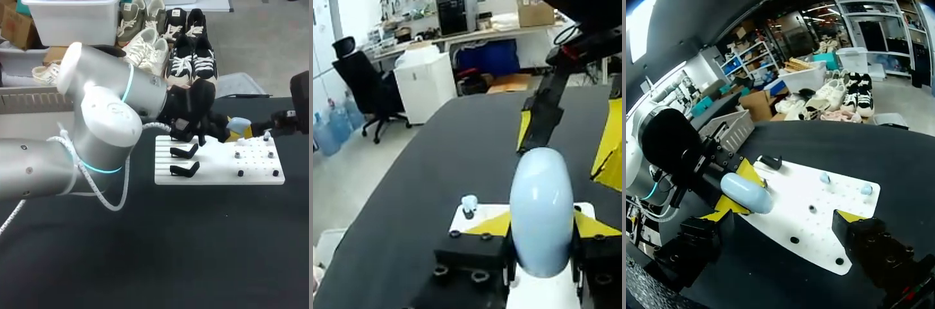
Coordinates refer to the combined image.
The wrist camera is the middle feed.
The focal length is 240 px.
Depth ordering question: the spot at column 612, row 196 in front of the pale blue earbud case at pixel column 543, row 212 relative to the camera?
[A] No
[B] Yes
A
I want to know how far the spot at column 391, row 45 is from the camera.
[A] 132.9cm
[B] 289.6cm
B
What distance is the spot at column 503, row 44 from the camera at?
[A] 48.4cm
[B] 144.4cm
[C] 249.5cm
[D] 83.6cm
C
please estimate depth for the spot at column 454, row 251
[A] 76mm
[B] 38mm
A
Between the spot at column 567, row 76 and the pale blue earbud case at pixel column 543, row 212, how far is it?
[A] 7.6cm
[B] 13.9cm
B
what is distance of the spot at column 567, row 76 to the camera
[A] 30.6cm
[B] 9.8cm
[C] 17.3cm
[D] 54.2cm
C
